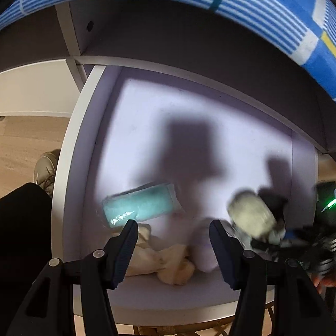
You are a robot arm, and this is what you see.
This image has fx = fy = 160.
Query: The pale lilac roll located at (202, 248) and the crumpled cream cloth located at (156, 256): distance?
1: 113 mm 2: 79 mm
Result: 2: 79 mm
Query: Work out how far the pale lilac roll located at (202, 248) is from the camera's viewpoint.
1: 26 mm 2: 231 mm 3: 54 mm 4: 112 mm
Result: 2: 231 mm
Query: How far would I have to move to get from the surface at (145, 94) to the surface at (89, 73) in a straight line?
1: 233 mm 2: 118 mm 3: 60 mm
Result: 2: 118 mm
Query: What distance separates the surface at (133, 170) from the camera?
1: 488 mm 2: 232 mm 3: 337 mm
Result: 2: 232 mm
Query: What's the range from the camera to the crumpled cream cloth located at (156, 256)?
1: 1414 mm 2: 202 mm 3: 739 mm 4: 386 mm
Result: 2: 202 mm
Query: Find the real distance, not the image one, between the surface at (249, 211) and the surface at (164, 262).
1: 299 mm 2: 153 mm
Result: 2: 153 mm
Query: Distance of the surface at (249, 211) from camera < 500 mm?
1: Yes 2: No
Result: 1: Yes
